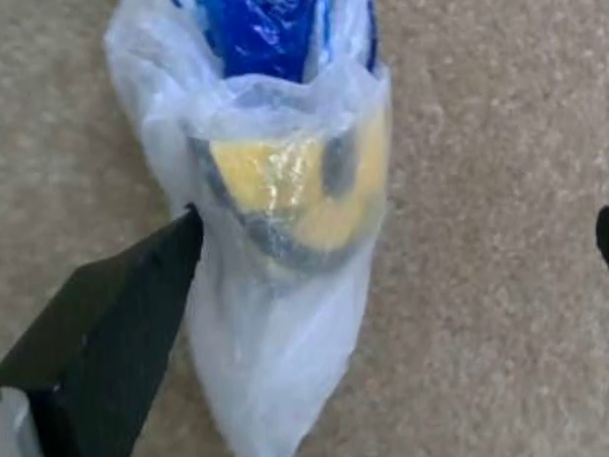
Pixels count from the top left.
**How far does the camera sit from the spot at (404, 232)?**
6.4 inches

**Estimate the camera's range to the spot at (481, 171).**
6.7 inches

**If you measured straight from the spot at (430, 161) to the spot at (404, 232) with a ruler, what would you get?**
0.9 inches

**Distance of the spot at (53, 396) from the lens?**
3.0 inches

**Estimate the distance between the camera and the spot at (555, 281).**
6.6 inches

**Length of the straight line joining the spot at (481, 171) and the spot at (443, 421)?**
2.7 inches

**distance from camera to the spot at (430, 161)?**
6.6 inches

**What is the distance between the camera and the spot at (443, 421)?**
6.0 inches

